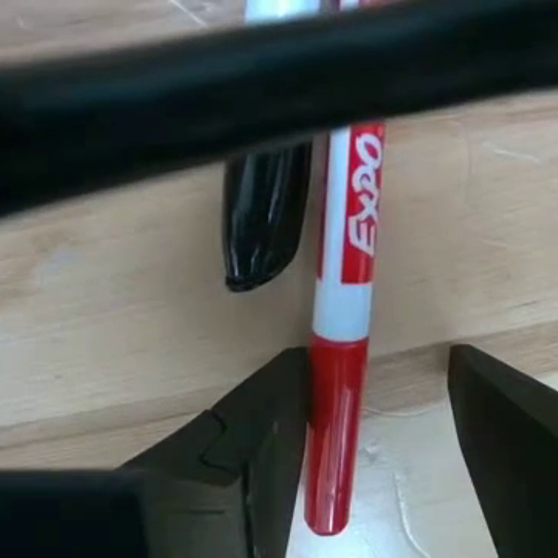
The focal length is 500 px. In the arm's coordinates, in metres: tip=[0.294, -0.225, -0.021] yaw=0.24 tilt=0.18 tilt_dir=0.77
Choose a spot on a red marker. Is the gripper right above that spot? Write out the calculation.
Red marker: at (344, 279)
Going straight down, the gripper lands at: (383, 371)
Error right in the image ≈ -0.012 m
Error up in the image ≈ 0.024 m
Image right, in the arm's axes = (cos(yaw), sin(yaw)) = (cos(0.24), sin(0.24)) = (0.971, 0.238)
Image up, in the arm's axes = (-sin(yaw), cos(yaw)) = (-0.238, 0.971)
Move = error right · image right + error up · image up = -0.012 · (0.971, 0.238) + 0.024 · (-0.238, 0.971) = (-0.017, 0.020) m
New position = tip + move = (0.294, -0.225) + (-0.017, 0.020) = (0.277, -0.205) m
Length of the move = √((-0.017)² + 0.020²) = 0.026 m
Lined up (within 0.02 m)? 0.026 ≥ 0.02, so no
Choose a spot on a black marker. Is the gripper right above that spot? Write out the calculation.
Black marker: at (264, 217)
Going straight down, the gripper lands at: (383, 371)
Error right in the image ≈ -0.025 m
Error up in the image ≈ 0.035 m
Image right, in the arm's axes = (cos(yaw), sin(yaw)) = (cos(0.24), sin(0.24)) = (0.971, 0.238)
Image up, in the arm's axes = (-sin(yaw), cos(yaw)) = (-0.238, 0.971)
Move = error right · image right + error up · image up = -0.025 · (0.971, 0.238) + 0.035 · (-0.238, 0.971) = (-0.033, 0.028) m
New position = tip + move = (0.294, -0.225) + (-0.033, 0.028) = (0.261, -0.197) m
Length of the move = √((-0.033)² + 0.028²) = 0.043 m
Lined up (within 0.02 m)? 0.043 ≥ 0.02, so no
